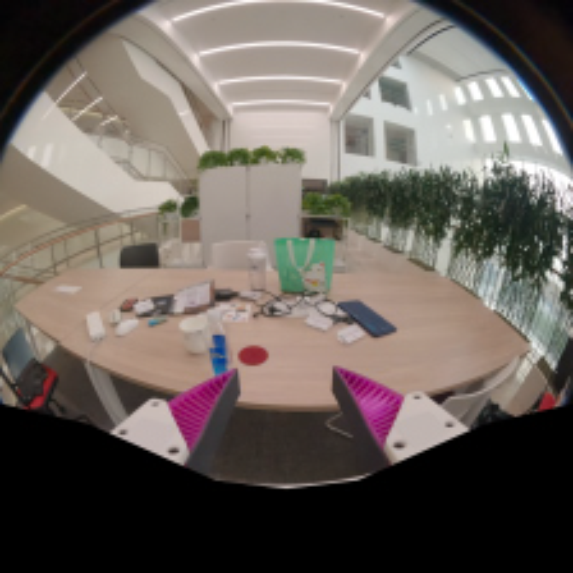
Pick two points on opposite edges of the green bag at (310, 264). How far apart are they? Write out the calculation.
True size ≈ 25.3 cm
Opposite edges: (277, 264), (331, 264)
Apparent size = 331 − 277 = 54 px
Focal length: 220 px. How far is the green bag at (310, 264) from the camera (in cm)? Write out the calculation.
Distance = focal length × true size / apparent size = 220 × 25.3 / 54 = 103.1 cm
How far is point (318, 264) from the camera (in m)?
1.03
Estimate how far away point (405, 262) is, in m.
3.15
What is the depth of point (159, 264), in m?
1.89
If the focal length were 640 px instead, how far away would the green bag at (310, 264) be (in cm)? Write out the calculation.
Distance = focal length × true size / apparent size = 640 × 25.3 / 54 = 299.9 cm
